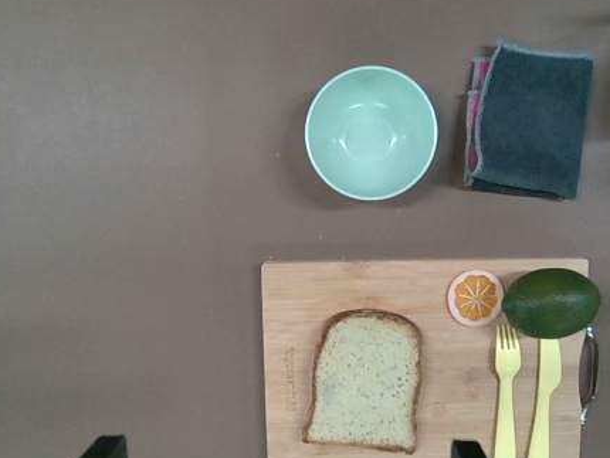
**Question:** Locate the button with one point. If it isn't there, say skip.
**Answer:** skip

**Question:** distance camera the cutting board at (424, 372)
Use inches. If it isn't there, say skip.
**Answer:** Roughly 21.8 inches.

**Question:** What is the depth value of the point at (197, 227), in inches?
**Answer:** The camera is 22.3 inches from the point at (197, 227).

